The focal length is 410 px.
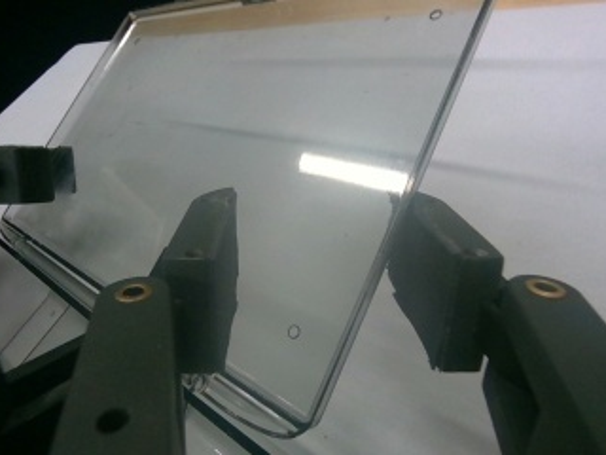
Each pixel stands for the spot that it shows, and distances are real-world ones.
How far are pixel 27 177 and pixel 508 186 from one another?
0.187 m

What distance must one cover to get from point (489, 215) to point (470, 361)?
86 mm

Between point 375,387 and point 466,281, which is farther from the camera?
point 375,387

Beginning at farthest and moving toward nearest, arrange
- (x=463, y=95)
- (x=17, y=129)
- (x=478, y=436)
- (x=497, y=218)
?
1. (x=17, y=129)
2. (x=463, y=95)
3. (x=497, y=218)
4. (x=478, y=436)

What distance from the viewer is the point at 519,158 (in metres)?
0.152

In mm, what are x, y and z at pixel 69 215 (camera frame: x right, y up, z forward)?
(-108, 6, 185)

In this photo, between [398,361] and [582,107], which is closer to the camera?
[398,361]

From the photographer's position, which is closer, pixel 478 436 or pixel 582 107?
pixel 478 436

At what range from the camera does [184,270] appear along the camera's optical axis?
0.219ft

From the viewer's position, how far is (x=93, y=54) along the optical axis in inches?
16.09

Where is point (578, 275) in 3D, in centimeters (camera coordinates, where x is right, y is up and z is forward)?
(7.9, -1.4, 12.1)

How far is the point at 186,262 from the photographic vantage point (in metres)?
0.067

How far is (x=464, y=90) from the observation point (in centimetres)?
18.4

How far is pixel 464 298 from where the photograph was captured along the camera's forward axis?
0.223ft

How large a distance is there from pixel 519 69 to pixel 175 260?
0.175 meters

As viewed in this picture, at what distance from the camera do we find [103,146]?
18.4 cm

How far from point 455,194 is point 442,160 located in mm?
18

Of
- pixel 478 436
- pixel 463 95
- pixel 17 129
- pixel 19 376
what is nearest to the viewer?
pixel 19 376

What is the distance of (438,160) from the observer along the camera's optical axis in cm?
16.6

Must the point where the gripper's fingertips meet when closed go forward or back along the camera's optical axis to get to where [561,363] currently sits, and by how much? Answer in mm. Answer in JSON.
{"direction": "back", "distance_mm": 63}

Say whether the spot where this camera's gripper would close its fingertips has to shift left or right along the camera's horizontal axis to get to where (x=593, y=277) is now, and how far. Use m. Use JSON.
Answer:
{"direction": "right", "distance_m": 0.078}

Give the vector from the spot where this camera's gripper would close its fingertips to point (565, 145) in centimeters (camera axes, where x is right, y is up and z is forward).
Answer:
(8.9, 3.6, 3.6)

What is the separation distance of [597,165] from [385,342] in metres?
0.091

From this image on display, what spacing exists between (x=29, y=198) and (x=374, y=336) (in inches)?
5.91

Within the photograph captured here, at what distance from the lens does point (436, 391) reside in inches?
4.61

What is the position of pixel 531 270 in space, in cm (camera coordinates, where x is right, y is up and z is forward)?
(6.9, -1.3, 12.7)

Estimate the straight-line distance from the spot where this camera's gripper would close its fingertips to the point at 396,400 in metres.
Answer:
0.049
